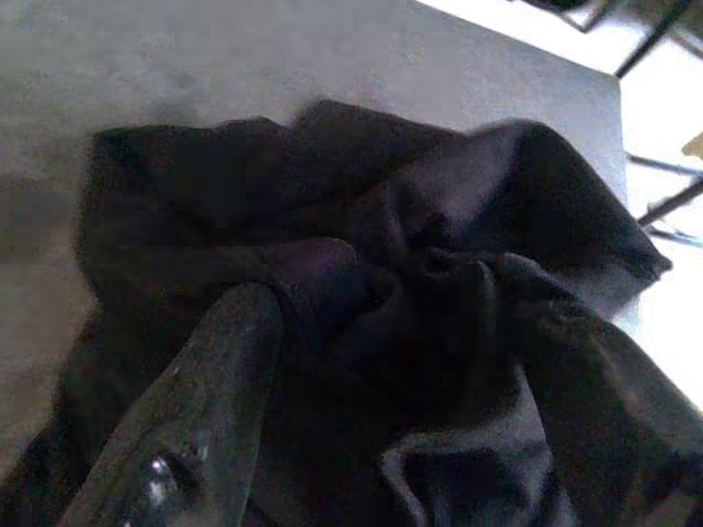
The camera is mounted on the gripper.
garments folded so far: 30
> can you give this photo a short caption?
gripper fingers over crumpled dark fabric
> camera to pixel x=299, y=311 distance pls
3.8 inches
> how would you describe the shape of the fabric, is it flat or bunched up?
it's bunched up into a crumpled, uneven heap with lots of folds.
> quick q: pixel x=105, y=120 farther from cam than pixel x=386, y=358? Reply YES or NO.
YES
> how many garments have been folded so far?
30 garments have been folded so far.
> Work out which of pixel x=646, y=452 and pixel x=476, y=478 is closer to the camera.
pixel x=646, y=452
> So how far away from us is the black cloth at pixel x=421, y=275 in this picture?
4.3 inches
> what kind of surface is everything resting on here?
it's a flat grey surface that looks like a tabletop.
